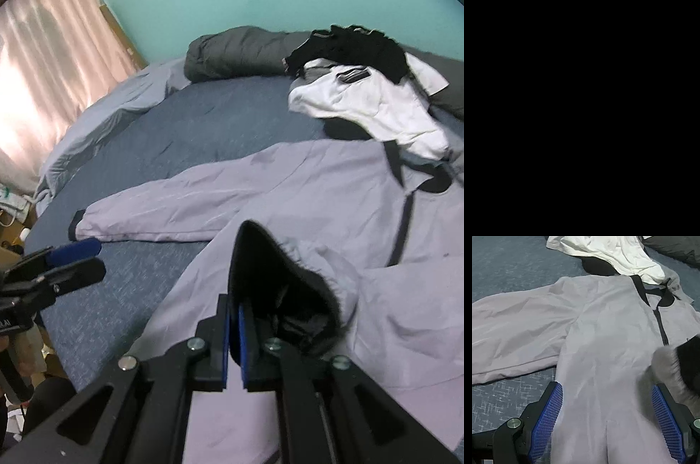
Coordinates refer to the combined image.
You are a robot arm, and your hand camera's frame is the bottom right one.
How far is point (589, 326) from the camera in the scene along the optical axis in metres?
0.362

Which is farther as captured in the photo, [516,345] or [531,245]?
[531,245]

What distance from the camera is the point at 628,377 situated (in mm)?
327

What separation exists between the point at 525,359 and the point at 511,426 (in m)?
0.225

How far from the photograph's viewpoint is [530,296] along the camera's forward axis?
1.175 feet

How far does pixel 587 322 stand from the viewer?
368 mm

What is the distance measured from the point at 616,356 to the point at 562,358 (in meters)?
0.103

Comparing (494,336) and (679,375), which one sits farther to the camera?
(494,336)

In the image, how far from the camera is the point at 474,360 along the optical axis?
25.4 centimetres

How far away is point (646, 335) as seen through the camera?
404 mm

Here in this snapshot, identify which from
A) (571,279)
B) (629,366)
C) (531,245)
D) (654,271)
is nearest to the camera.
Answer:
(629,366)

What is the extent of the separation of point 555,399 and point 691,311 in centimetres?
57.5

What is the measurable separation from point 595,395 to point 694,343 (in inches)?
6.43

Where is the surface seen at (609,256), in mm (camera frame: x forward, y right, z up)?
(584, 76, 311)

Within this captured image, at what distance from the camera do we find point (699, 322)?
515mm

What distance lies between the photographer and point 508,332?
301mm

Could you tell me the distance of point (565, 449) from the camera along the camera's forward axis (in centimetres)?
22.1

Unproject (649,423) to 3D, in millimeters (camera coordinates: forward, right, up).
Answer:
(284, 100, -122)

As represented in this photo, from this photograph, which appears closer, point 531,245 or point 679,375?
point 679,375

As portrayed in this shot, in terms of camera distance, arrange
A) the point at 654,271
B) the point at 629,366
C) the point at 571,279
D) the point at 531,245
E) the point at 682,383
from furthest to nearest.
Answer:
the point at 654,271 → the point at 531,245 → the point at 571,279 → the point at 629,366 → the point at 682,383

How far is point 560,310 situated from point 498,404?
0.212 m

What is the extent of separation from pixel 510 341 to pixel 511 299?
95mm

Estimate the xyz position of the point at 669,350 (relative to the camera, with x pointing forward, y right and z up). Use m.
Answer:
(0.220, 0.102, -0.001)
